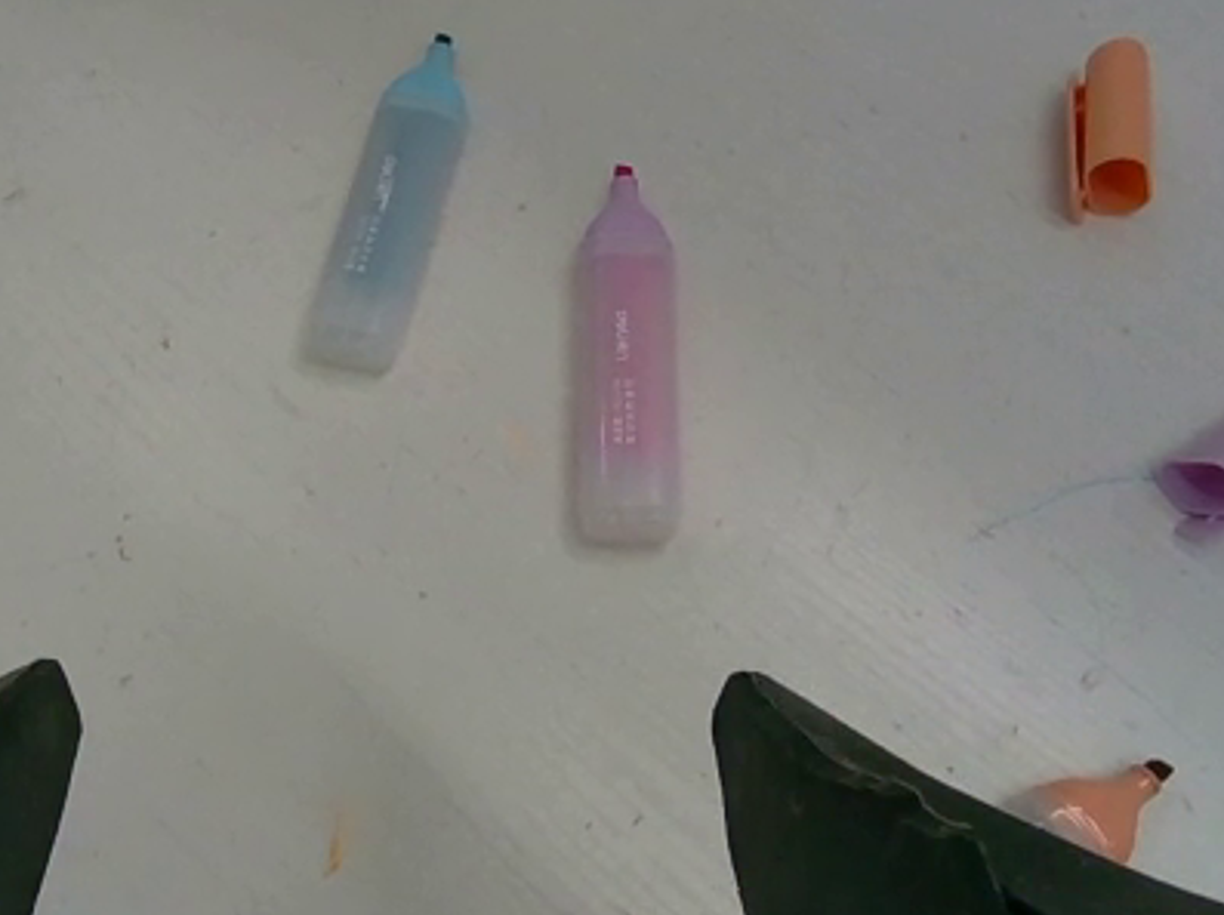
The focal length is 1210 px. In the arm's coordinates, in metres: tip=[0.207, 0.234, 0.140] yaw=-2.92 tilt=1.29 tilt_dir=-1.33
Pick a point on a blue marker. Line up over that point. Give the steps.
Blue marker: pixel (390, 223)
Spot straight below the gripper: (449, 864)
Gap right in the image ≈ -0.014 m
Gap up in the image ≈ 0.158 m
Image right, in the arm's axes = (cos(yaw), sin(yaw)) = (cos(-2.92), sin(-2.92)) = (-0.976, -0.220)
Image up, in the arm's axes = (-sin(yaw), cos(yaw)) = (0.220, -0.976)
Move = gap right × image right + gap up × image up = -0.014 × (-0.976, -0.220) + 0.158 × (0.220, -0.976) = (0.048, -0.151) m
Target = tip + move = (0.207, 0.234) + (0.048, -0.151) = (0.255, 0.083) m
Length of the move = √(0.048² + (-0.151)²) = 0.158 m
Lined up to begin with (within 0.02 m)? 0.158 ≥ 0.02, so no
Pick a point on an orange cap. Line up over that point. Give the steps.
Orange cap: pixel (1108, 109)
Spot straight below the gripper: (449, 864)
Gap right in the image ≈ 0.166 m
Gap up in the image ≈ 0.179 m
Image right, in the arm's axes = (cos(yaw), sin(yaw)) = (cos(-2.92), sin(-2.92)) = (-0.976, -0.220)
Image up, in the arm's axes = (-sin(yaw), cos(yaw)) = (0.220, -0.976)
Move = gap right × image right + gap up × image up = 0.166 × (-0.976, -0.220) + 0.179 × (0.220, -0.976) = (-0.123, -0.211) m
Target = tip + move = (0.207, 0.234) + (-0.123, -0.211) = (0.084, 0.023) m
Length of the move = √((-0.123)² + (-0.211)²) = 0.244 m
Lined up to begin with (within 0.02 m)? 0.244 ≥ 0.02, so no
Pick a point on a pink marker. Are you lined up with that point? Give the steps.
Pink marker: pixel (630, 411)
Spot straight below the gripper: (449, 864)
Gap right in the image ≈ 0.044 m
Gap up in the image ≈ 0.103 m
Image right, in the arm's axes = (cos(yaw), sin(yaw)) = (cos(-2.92), sin(-2.92)) = (-0.976, -0.220)
Image up, in the arm's axes = (-sin(yaw), cos(yaw)) = (0.220, -0.976)
Move = gap right × image right + gap up × image up = 0.044 × (-0.976, -0.220) + 0.103 × (0.220, -0.976) = (-0.020, -0.110) m
Target = tip + move = (0.207, 0.234) + (-0.020, -0.110) = (0.187, 0.124) m
Length of the move = √((-0.020)² + (-0.110)²) = 0.112 m
Lined up (within 0.02 m)? 0.112 ≥ 0.02, so no
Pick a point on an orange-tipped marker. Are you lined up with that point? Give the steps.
Orange-tipped marker: pixel (1096, 811)
Spot straight below the gripper: (449, 864)
Gap right in the image ≈ 0.136 m
Gap up in the image ≈ 0.008 m
Image right, in the arm's axes = (cos(yaw), sin(yaw)) = (cos(-2.92), sin(-2.92)) = (-0.976, -0.220)
Image up, in the arm's axes = (-sin(yaw), cos(yaw)) = (0.220, -0.976)
Move = gap right × image right + gap up × image up = 0.136 × (-0.976, -0.220) + 0.008 × (0.220, -0.976) = (-0.131, -0.038) m
Target = tip + move = (0.207, 0.234) + (-0.131, -0.038) = (0.076, 0.196) m
Length of the move = √((-0.131)² + (-0.038)²) = 0.136 m
Lined up (within 0.02 m)? 0.136 ≥ 0.02, so no
